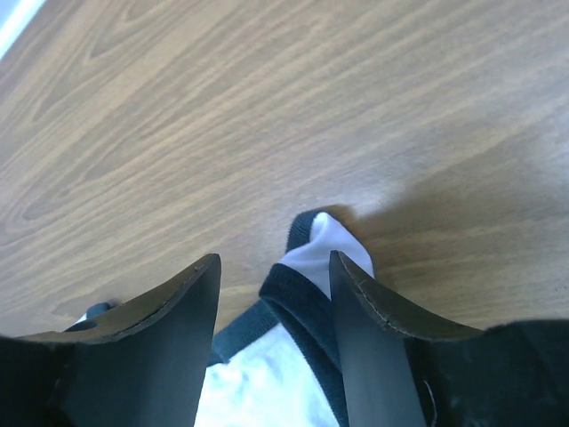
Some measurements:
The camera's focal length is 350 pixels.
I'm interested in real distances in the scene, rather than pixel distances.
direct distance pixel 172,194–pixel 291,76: 10.4cm
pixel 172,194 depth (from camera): 21.8cm
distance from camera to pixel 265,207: 18.3cm
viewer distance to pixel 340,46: 15.3cm
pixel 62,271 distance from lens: 29.9cm
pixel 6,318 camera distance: 37.1cm
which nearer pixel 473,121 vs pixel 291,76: Pixel 473,121
